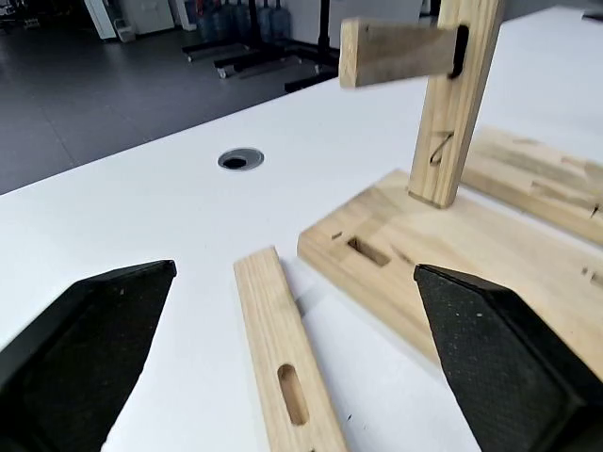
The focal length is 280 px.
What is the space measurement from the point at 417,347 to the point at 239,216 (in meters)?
0.198

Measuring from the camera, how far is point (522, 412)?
5.2 cm

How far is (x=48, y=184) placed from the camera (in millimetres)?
340

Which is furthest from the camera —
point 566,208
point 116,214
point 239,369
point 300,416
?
point 116,214

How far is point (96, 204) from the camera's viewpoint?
310 millimetres

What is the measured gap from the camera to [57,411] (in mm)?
50

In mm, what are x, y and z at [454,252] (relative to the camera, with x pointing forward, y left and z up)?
(213, -114, -5)

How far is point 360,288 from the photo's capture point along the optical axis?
0.205 metres

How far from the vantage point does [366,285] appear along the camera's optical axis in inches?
7.86

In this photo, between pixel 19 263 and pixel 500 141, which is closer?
pixel 19 263

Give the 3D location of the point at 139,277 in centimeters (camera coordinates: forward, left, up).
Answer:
(7.7, 4.3, -0.8)

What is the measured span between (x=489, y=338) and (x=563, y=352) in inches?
0.48

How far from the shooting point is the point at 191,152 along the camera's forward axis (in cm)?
38.3

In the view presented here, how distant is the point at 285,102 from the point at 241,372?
44.8 cm

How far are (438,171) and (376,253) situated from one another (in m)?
0.088

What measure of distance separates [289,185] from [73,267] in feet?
0.714

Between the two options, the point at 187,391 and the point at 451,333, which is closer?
the point at 451,333

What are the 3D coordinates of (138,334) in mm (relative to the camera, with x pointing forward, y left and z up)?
(75, 43, -23)

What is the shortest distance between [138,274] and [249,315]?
0.394 ft

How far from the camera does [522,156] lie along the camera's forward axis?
0.977 feet

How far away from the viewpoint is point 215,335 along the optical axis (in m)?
0.201

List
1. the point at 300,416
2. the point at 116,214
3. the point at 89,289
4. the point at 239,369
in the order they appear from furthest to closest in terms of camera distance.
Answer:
1. the point at 116,214
2. the point at 239,369
3. the point at 300,416
4. the point at 89,289
